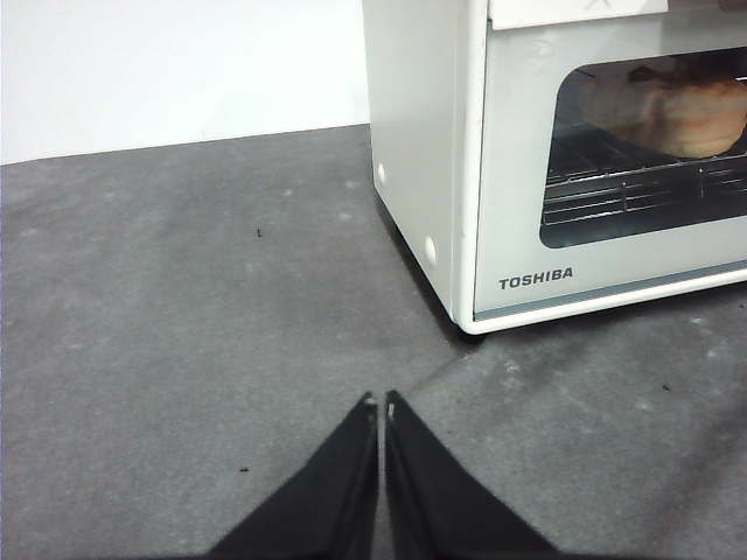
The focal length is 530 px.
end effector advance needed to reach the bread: 0.182 m
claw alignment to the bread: right: 0.155 m; up: 0.055 m
